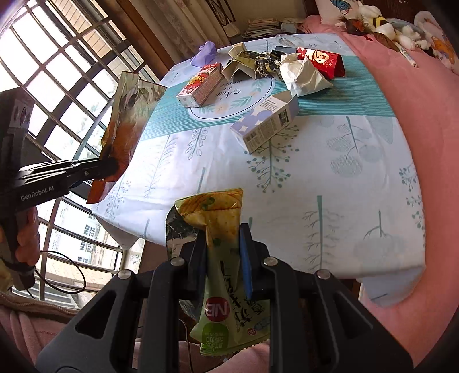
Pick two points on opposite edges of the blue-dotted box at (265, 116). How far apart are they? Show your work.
Physical size ≈ 5.1 cm
Opposite edges: (256, 105), (278, 133)
Size in the image = √((278 - 256)² + (133 - 105)²) = 36 px
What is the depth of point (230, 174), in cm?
24.5
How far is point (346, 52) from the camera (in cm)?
27.8
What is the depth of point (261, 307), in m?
0.09
